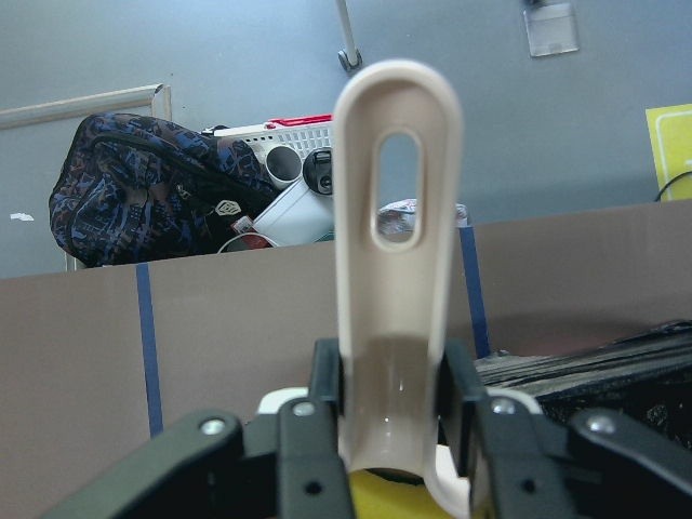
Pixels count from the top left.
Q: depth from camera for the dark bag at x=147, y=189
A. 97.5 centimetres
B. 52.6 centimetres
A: A.
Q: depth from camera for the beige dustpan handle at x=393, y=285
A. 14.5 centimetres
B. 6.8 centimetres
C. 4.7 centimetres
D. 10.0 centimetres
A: A.
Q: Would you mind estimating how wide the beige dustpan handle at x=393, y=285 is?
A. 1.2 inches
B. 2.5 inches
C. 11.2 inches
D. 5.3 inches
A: A.
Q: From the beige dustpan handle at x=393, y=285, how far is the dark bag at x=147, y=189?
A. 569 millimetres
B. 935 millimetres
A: B.
